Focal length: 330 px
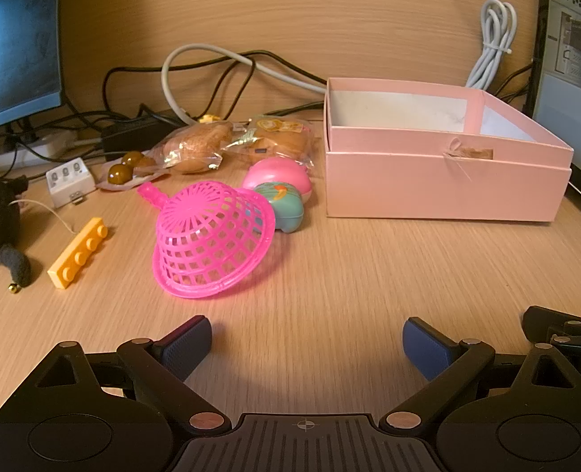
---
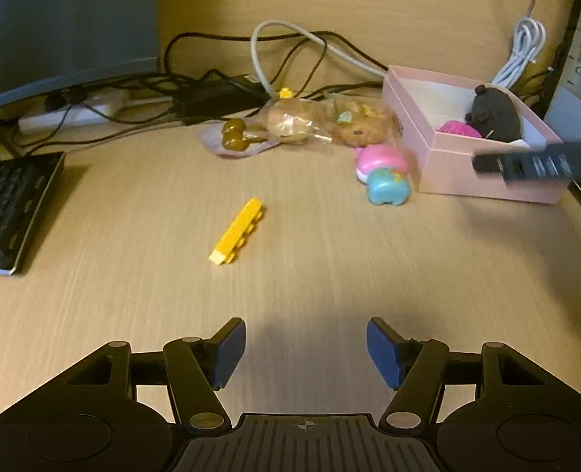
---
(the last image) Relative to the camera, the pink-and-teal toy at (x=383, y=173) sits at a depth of 0.28 m.
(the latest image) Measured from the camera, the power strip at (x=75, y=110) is 0.37 m away.
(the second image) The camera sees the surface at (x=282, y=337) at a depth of 0.20 m.
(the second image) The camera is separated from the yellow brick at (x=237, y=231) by 0.24 m.
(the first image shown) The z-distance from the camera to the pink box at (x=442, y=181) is 0.22 m.
